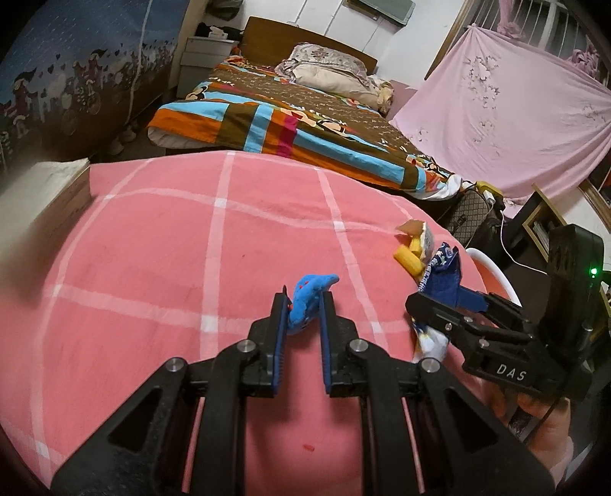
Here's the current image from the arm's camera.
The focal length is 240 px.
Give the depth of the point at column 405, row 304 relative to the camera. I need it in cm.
15.4
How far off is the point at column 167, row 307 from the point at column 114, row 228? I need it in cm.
7.6
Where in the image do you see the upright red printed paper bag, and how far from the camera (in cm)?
Upright red printed paper bag not visible
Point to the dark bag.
column 469, row 213
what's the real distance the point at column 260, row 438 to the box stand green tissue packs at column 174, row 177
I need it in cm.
Not found
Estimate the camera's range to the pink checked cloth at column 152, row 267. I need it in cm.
12.0
